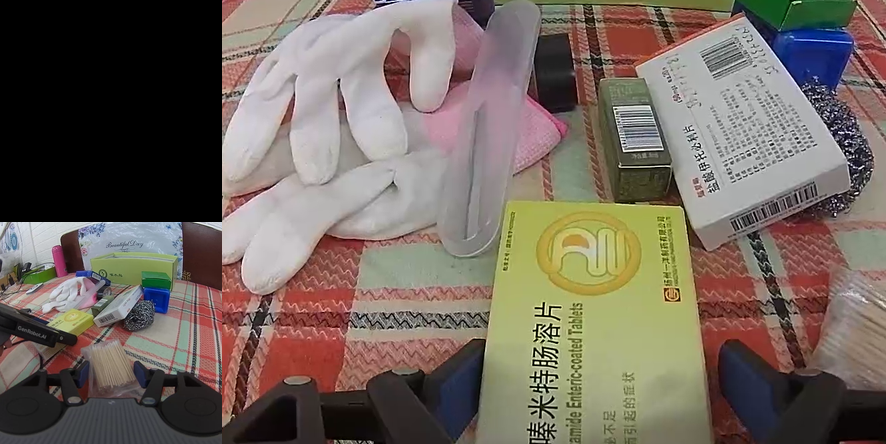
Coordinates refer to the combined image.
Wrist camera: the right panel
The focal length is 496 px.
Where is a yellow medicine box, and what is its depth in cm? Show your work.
Location: (596, 344)
Edge pixels: (486, 343), (702, 345)
Span in pixels = √((702 − 486)² + (345 − 343)²) = 216 px
True span ≈ 6.2 cm
Depth = focal length × true span / span in pixels = 496 × 6.2 / 216 = 14.2 cm
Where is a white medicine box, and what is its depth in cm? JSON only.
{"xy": [746, 130], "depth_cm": 19.9}
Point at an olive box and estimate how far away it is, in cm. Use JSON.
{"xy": [637, 140], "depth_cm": 20.5}
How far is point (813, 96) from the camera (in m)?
0.219
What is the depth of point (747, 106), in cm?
20.4
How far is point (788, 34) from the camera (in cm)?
22.8
